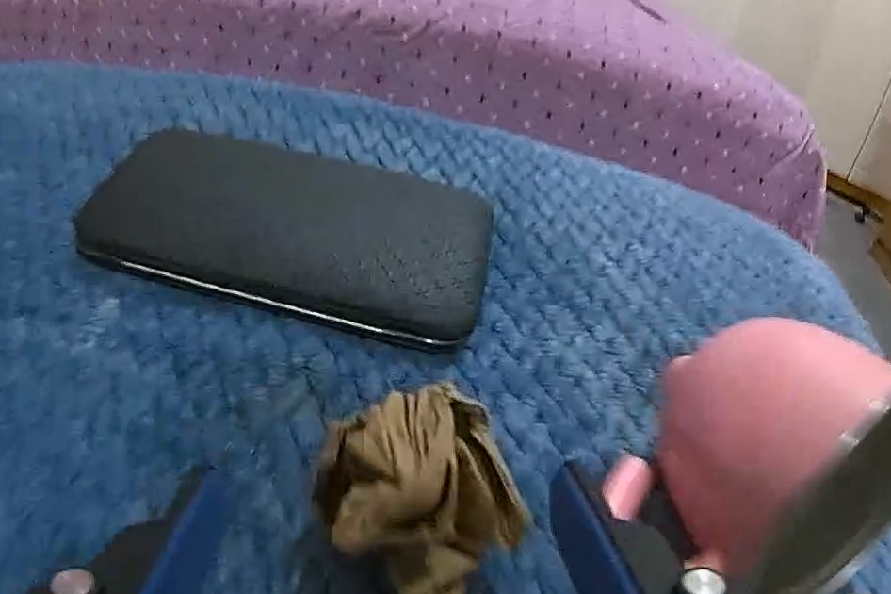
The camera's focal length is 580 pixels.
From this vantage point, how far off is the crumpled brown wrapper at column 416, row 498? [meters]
0.113 m
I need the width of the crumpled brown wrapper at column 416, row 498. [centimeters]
4.4 cm
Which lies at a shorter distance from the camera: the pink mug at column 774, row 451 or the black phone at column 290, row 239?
the pink mug
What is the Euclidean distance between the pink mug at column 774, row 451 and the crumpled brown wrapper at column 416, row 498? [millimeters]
84 mm
